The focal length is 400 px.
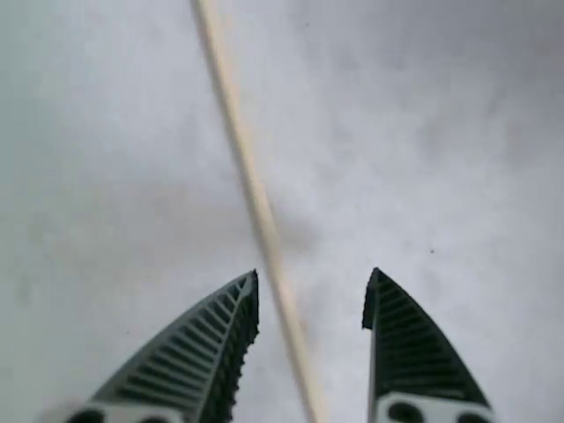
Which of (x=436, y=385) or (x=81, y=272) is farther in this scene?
(x=81, y=272)

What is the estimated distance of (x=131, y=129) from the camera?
154 mm

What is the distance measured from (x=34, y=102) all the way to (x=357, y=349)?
0.171m

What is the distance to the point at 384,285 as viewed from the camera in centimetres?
11.6

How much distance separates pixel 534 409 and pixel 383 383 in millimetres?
170

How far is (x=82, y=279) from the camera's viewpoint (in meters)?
0.175

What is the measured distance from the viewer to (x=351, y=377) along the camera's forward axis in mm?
194

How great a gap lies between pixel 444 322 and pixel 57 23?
19.7 cm

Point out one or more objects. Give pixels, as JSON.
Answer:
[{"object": "loose chopstick", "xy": [256, 198]}]

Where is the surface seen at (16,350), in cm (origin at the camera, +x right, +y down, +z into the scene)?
(-12.2, 6.8, 19.0)

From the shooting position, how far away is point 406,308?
10.6cm

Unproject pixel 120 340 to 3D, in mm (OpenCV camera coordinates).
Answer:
(-71, 62, 186)

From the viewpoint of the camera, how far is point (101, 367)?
0.631 feet

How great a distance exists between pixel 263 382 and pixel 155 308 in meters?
0.064

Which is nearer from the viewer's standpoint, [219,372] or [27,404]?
[219,372]

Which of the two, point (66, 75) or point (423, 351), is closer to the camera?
point (423, 351)

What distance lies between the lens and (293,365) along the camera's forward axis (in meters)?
0.192

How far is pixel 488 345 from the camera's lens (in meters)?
0.187
